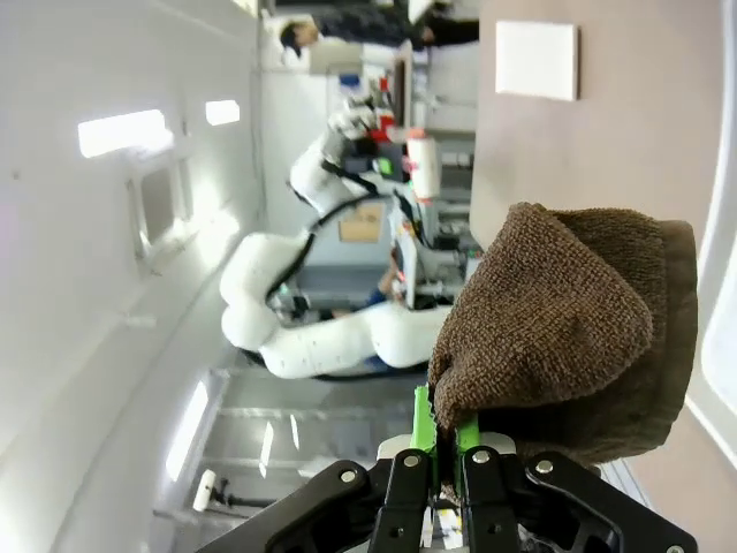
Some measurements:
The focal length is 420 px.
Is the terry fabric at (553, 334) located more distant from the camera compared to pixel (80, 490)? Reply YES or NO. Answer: NO.
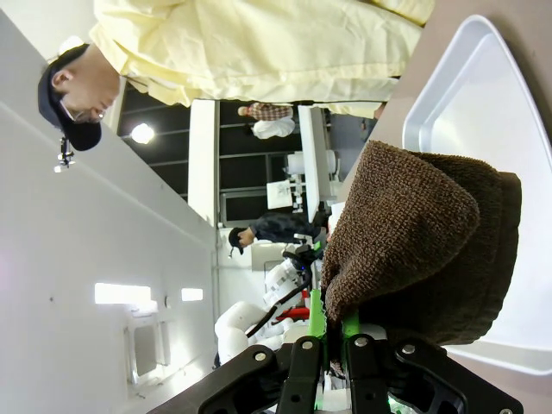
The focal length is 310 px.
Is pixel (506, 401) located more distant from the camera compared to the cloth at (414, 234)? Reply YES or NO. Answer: NO.
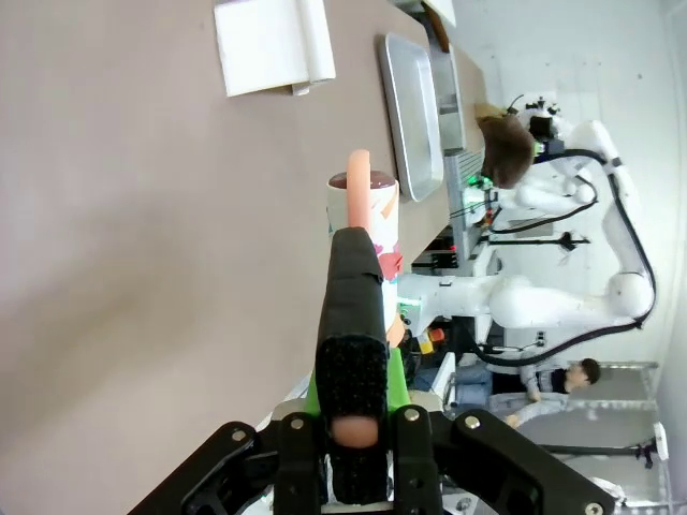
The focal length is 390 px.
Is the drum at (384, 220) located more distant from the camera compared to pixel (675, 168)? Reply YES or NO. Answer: NO.
